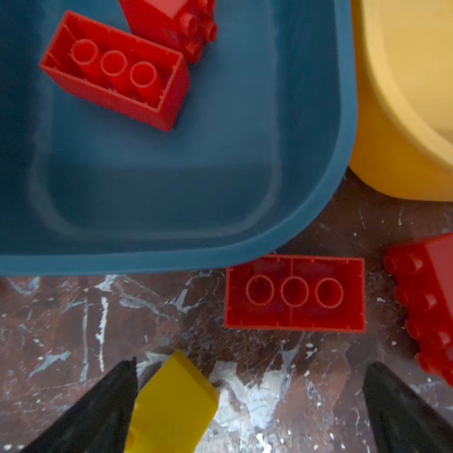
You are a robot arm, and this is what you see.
[INFO] lateral correction for the small yellow brick located at <172, 401> (millimeters): 33 to the left
[INFO] end effector to the small yellow brick located at <172, 401> axial (millimeters): 5
[INFO] Wrist camera up/down from the gripper axis toward the small yellow brick located at <172, 401>: down
